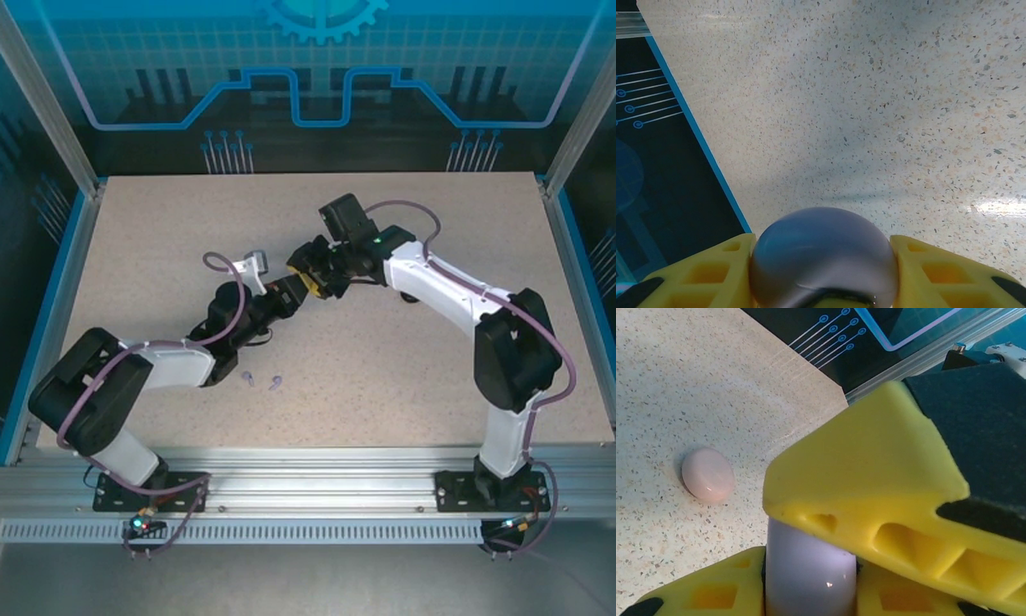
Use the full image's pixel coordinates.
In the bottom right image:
| width (the pink egg-shaped case seen at (x=708, y=475)) | 4.6 cm |
| lens-to-pink egg-shaped case seen at (x=708, y=475) distance | 25.8 cm |
